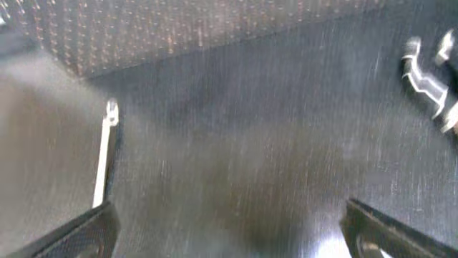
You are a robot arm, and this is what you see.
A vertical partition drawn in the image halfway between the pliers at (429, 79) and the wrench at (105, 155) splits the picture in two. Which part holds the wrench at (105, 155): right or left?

Left.

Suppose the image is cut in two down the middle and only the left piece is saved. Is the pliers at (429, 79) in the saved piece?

No.

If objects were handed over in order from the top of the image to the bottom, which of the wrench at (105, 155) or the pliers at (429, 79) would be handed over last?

The wrench.

